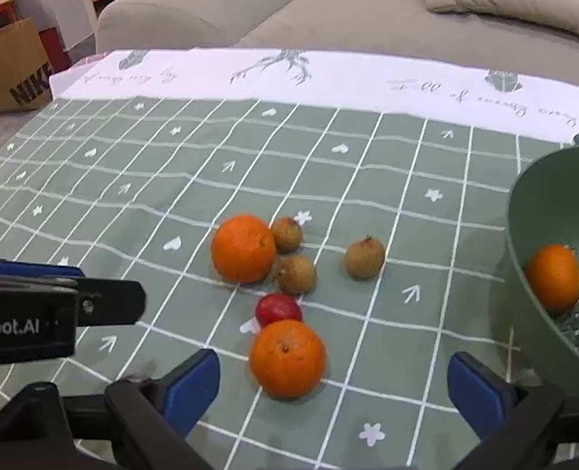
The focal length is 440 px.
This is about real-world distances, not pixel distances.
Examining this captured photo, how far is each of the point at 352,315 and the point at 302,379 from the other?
2.60 inches

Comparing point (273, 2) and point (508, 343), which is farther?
point (273, 2)

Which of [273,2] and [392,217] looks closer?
[392,217]

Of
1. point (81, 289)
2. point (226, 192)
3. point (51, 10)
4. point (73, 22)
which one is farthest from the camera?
point (73, 22)

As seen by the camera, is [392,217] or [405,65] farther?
[405,65]

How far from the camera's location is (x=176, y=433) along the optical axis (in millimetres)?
72

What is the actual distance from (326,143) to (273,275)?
0.538ft

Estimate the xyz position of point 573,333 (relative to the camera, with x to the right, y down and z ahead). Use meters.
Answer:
(0.185, 0.064, 0.242)

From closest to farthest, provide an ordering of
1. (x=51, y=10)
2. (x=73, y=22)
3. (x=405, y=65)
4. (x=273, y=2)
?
(x=405, y=65) → (x=273, y=2) → (x=51, y=10) → (x=73, y=22)

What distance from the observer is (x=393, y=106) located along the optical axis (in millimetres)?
452

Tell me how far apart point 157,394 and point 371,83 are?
471 millimetres

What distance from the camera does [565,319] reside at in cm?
25.0

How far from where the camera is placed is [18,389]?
0.266m

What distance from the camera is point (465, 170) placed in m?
0.363

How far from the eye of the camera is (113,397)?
8.4 centimetres

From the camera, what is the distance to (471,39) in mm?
561

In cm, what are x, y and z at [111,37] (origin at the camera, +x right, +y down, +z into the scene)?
(-35.5, -38.5, 75.6)

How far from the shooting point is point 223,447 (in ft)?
0.755

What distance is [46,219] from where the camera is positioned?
403mm

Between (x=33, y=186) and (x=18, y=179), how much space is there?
48 mm

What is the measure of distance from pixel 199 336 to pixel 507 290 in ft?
0.641

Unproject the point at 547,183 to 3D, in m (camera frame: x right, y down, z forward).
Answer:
(0.167, -0.035, 0.252)

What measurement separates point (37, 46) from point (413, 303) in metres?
1.985
